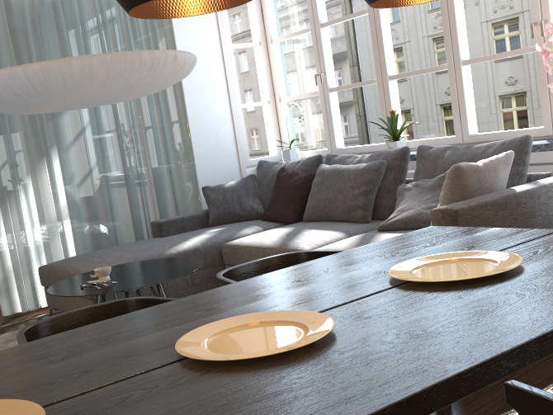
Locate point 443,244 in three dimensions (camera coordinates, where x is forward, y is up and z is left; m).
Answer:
(2.39, -0.12, -0.54)

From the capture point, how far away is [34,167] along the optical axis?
17.8ft

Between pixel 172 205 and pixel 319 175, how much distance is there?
4.87 ft

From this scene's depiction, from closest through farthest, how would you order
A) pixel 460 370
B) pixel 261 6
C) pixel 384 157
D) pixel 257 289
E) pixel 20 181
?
pixel 460 370
pixel 257 289
pixel 384 157
pixel 20 181
pixel 261 6

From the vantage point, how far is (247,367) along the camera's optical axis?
143cm

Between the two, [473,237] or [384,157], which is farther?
[384,157]

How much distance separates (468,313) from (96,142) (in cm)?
458

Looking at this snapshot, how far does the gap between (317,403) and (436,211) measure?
2.36 meters

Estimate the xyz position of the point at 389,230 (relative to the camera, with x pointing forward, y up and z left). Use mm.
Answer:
(4295, -136, -661)

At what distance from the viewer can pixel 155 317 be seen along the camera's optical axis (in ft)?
6.44

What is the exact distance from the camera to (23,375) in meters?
1.59

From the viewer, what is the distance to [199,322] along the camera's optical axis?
184cm

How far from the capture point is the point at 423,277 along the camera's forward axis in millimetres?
1971

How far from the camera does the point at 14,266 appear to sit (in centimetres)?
533

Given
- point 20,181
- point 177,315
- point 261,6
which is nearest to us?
point 177,315

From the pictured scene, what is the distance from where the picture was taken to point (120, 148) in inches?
230

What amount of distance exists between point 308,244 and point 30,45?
268 centimetres

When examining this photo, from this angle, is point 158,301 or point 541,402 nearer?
point 541,402

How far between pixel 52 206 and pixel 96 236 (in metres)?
0.43

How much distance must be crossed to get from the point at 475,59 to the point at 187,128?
2445 mm

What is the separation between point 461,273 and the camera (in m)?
1.95

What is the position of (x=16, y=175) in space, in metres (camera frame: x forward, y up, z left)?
(5.35, 0.24, 1.93)

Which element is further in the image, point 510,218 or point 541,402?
point 510,218
